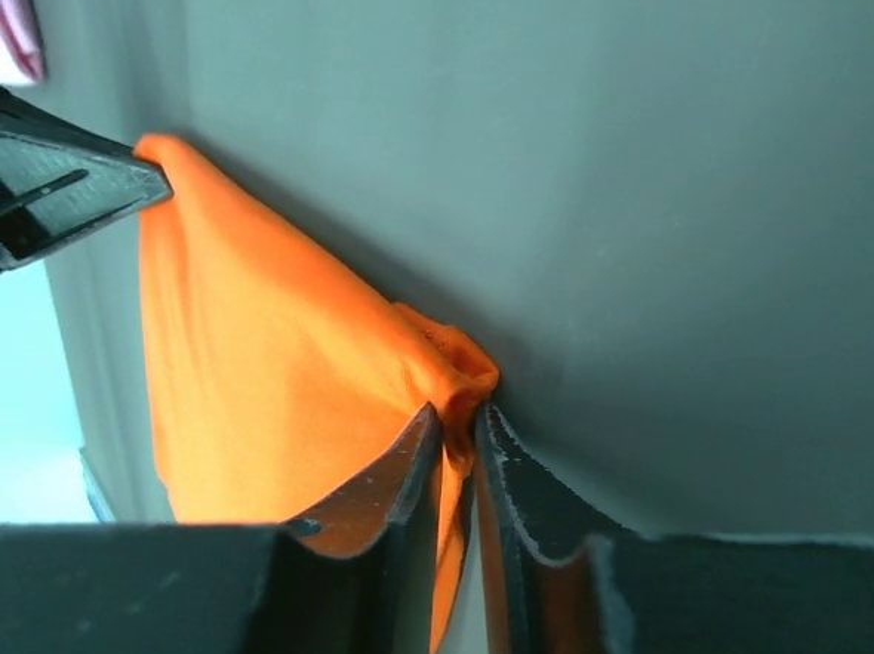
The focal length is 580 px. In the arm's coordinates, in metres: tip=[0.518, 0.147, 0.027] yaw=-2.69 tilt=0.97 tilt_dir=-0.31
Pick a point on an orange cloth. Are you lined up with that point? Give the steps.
Orange cloth: at (288, 375)
Going straight down, the gripper lands at: (459, 415)
Offset right in the picture ≈ -0.074 m
Offset up in the picture ≈ -0.005 m, ignoring height (the point only appears above the landing spot because of the viewpoint)
Picture right, in the arm's axes = (cos(yaw), sin(yaw)) = (cos(-2.69), sin(-2.69)) = (-0.900, -0.436)
Picture up, in the arm's axes = (-sin(yaw), cos(yaw)) = (0.436, -0.900)
Move = offset right * picture right + offset up * picture up = -0.074 * (-0.900, -0.436) + (-0.005) * (0.436, -0.900) = (0.064, 0.037) m
New position = tip + move = (0.518, 0.147) + (0.064, 0.037) = (0.582, 0.184) m
Length of the move = sqrt(0.064^2 + 0.037^2) = 0.074 m
Lined up (within 0.02 m)? 0.074 >= 0.02, so no
